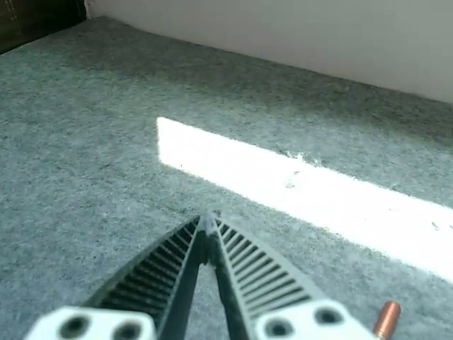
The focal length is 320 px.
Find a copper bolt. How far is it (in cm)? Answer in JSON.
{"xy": [386, 324], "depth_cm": 19.2}
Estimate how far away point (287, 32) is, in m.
0.428
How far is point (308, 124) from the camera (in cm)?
34.9
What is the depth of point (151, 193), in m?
0.267
